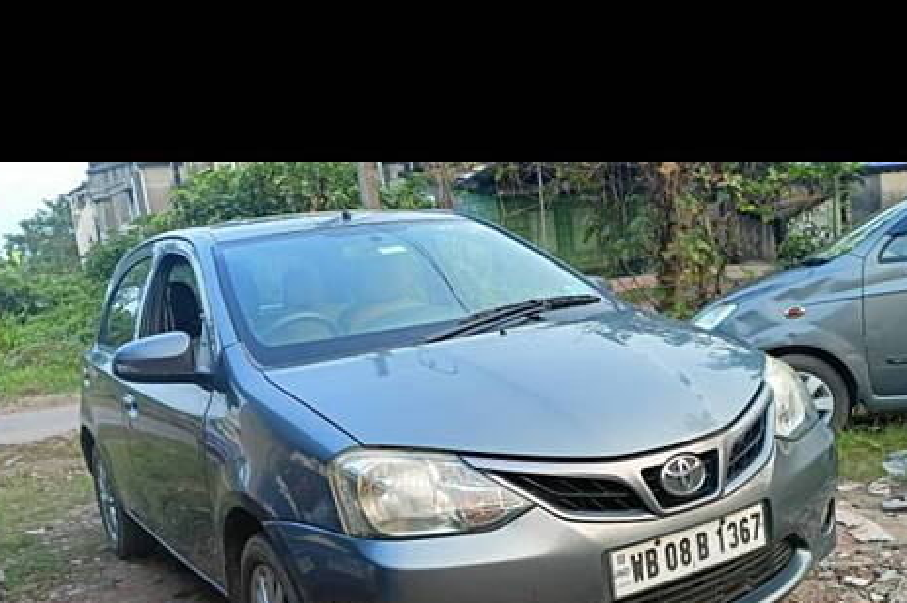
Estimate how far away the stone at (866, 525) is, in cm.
431.2
